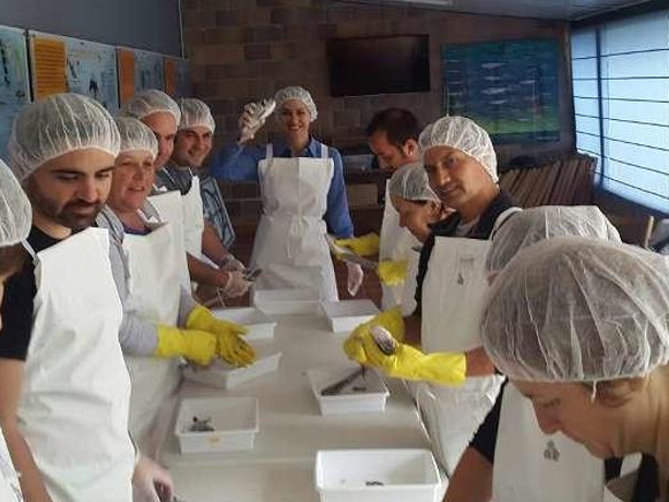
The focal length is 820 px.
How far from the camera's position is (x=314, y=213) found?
13.3ft

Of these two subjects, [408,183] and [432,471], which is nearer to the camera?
[432,471]

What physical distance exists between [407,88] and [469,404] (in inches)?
243

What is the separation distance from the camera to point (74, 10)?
3723 millimetres

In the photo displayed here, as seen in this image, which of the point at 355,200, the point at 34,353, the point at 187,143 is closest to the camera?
the point at 34,353

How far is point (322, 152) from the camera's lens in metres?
4.04

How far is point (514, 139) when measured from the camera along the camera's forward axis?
8.11m

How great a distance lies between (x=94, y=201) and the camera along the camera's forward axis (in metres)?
1.62

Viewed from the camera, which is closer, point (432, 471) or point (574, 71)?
point (432, 471)

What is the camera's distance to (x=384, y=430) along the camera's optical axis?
202cm

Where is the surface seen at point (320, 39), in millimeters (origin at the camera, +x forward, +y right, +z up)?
(7768, -136, 1997)

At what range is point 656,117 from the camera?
19.5 feet

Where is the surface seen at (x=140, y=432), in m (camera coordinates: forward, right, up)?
(2.06, -0.49, -0.46)

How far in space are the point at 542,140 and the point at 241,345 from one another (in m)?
6.41

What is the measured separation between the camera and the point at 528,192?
24.2 ft

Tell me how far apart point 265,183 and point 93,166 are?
7.98 feet

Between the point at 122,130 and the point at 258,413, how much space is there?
855mm

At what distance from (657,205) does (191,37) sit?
14.3ft

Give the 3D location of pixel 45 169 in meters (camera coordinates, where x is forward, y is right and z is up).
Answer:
(1.63, -0.58, 0.16)

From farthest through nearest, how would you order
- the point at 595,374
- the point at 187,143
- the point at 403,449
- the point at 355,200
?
1. the point at 355,200
2. the point at 187,143
3. the point at 403,449
4. the point at 595,374

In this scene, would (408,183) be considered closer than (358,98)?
Yes

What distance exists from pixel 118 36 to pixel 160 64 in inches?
52.4

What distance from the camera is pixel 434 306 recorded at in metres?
2.18
